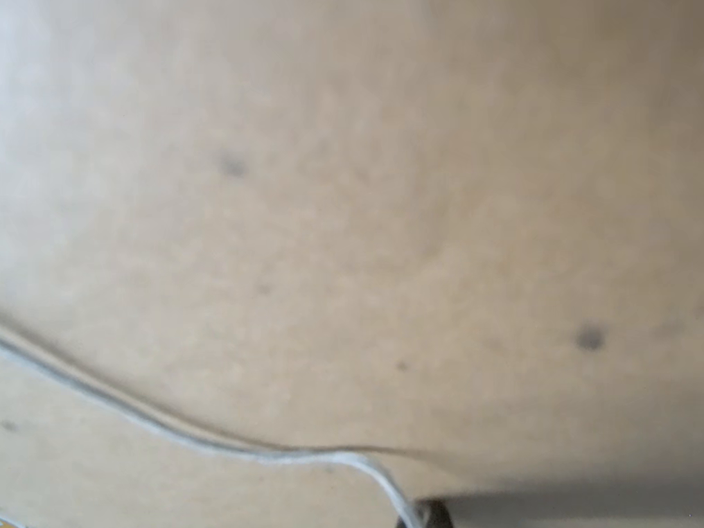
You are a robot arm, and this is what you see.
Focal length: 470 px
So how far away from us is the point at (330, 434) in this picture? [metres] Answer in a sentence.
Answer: Measured from the camera, the point at (330, 434) is 0.080 m away.
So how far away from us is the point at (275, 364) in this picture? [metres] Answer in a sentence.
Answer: Measured from the camera, the point at (275, 364) is 0.066 m away.
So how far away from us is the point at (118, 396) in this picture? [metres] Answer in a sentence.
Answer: Measured from the camera, the point at (118, 396) is 0.086 m away.
